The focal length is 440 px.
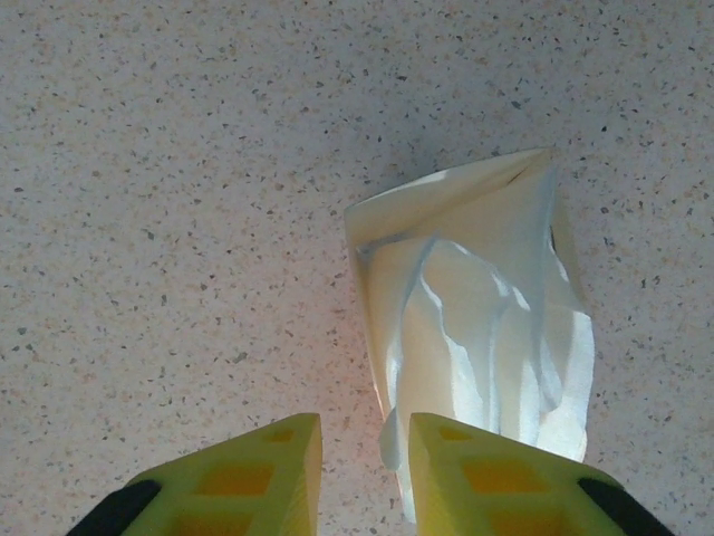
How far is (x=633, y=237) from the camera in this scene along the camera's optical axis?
209mm

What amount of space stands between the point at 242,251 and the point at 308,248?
0.03m

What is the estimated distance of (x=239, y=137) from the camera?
0.705ft

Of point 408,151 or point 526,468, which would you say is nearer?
point 526,468

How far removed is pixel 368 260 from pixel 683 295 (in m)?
0.15

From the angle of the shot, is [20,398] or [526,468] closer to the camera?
[526,468]

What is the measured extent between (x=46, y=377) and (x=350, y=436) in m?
0.15

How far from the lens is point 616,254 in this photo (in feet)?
0.68

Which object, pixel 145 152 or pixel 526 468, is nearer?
pixel 526 468

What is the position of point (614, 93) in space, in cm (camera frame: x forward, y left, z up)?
(21.3, -12.6, 8.8)

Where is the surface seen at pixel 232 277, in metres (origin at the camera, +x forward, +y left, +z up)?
(0.211, 0.061, -0.002)

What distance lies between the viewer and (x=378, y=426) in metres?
0.21

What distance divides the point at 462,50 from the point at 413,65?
0.084 ft

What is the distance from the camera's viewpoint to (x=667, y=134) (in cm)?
21.1

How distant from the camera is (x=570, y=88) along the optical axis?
8.39 inches

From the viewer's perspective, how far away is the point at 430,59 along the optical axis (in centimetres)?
21.5

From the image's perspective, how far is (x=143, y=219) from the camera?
21.4 cm
